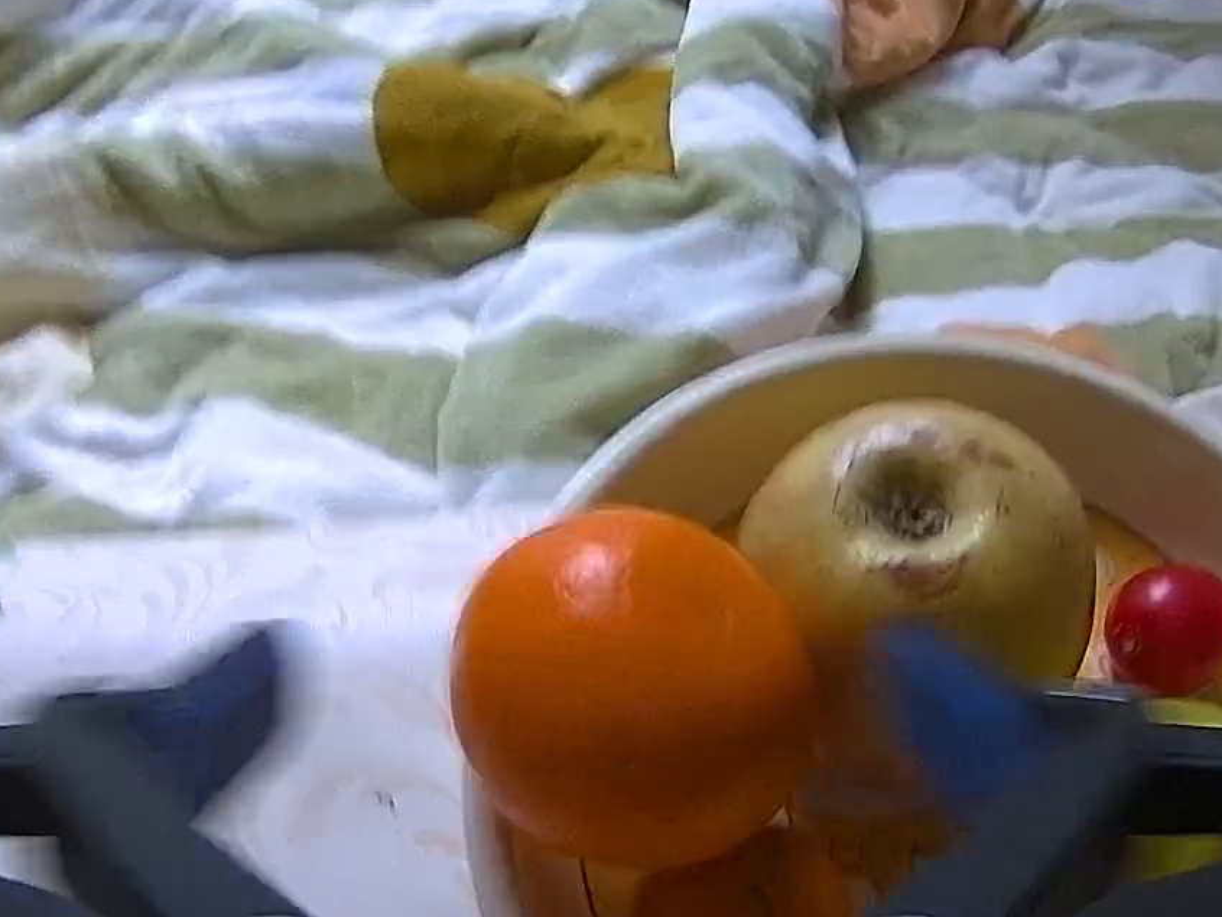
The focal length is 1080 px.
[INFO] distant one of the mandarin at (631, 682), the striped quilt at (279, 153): The striped quilt
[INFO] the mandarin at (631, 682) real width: 54 mm
